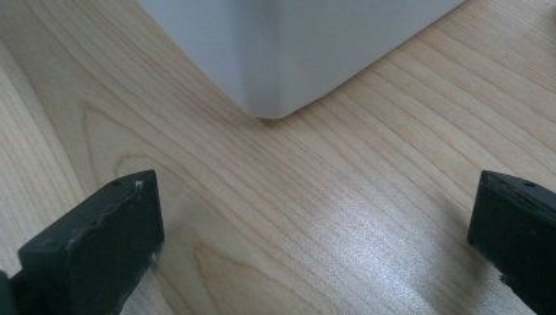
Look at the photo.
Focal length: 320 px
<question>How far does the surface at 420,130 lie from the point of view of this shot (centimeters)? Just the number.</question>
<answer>11.3</answer>
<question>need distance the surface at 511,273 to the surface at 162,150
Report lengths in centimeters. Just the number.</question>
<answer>10.9</answer>
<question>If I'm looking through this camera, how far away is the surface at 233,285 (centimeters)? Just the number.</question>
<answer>9.2</answer>
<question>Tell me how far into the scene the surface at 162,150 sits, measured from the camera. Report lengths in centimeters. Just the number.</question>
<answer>11.3</answer>
